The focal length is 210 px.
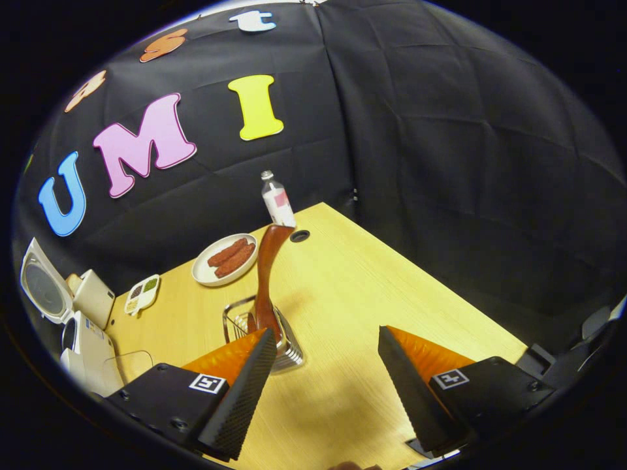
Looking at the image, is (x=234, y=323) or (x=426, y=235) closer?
(x=234, y=323)

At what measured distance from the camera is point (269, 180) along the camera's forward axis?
513mm

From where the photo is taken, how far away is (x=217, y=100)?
51.4 cm

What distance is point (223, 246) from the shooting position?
0.590m

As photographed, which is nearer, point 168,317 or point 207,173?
point 168,317

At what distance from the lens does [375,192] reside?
845mm

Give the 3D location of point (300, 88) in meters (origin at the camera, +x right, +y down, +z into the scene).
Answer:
(-0.063, -0.652, 0.623)

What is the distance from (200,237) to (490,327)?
85.1 centimetres

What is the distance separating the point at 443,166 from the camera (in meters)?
0.548

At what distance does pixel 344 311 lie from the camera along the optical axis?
1.056 ft

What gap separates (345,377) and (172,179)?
2.468 ft

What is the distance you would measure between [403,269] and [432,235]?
448mm

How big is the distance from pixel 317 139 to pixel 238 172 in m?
0.343

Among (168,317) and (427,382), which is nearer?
(427,382)

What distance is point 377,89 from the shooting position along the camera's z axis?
560 mm

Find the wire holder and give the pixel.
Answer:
(290, 346)

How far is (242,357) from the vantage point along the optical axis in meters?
0.097

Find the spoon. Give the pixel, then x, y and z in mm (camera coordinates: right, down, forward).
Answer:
(266,274), at (-55, 52, 237)

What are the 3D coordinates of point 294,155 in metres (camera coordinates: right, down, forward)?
(-0.076, -0.346, 0.742)

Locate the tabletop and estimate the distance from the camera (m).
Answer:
(362, 274), 0.384 m
